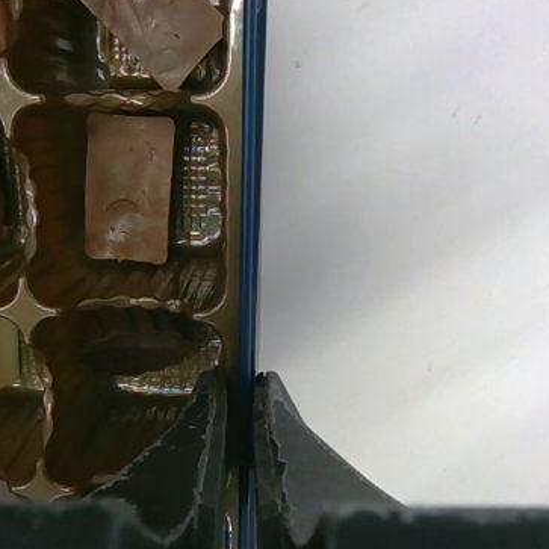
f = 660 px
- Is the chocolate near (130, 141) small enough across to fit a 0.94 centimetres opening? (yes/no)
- no
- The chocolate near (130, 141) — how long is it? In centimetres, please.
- approx. 3.4 centimetres
